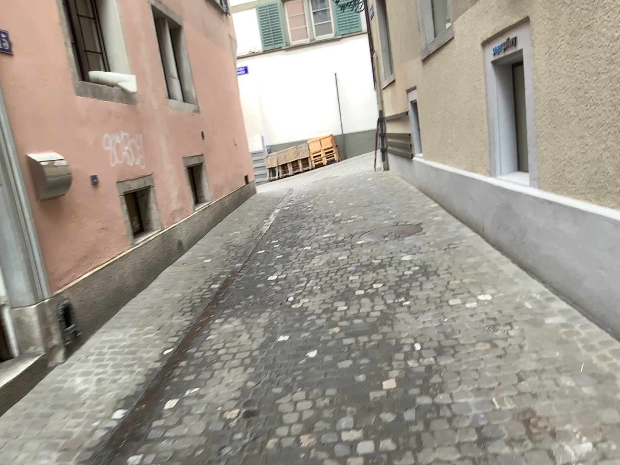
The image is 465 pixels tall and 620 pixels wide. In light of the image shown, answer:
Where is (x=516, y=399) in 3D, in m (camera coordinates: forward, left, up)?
(2.43, -0.99, -0.78)

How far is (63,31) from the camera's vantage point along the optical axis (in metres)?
4.36

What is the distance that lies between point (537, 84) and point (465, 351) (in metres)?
1.86

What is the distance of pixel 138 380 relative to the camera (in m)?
3.34

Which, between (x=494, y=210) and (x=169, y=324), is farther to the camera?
(x=494, y=210)

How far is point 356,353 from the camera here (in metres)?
3.19

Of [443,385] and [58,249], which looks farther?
[58,249]

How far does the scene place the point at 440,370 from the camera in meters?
2.81

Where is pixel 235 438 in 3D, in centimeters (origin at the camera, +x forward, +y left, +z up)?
(254, 34, -101)

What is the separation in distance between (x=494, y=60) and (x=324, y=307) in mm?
2576

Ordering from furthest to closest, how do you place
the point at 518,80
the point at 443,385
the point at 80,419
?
the point at 518,80
the point at 80,419
the point at 443,385

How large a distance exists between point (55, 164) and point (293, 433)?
8.89ft

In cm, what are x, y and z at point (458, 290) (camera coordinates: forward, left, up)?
(388, -115, -43)

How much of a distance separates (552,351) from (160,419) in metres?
2.17

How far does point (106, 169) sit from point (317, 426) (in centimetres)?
347

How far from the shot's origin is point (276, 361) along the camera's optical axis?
3.30 meters

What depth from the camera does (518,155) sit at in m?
4.23

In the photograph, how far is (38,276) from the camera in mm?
3572

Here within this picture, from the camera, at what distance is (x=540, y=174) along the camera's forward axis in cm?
362

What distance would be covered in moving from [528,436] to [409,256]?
9.27 feet

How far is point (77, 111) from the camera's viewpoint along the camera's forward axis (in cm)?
445

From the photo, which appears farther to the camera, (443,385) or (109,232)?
(109,232)

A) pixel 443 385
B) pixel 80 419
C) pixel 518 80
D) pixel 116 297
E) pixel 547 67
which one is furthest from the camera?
pixel 116 297
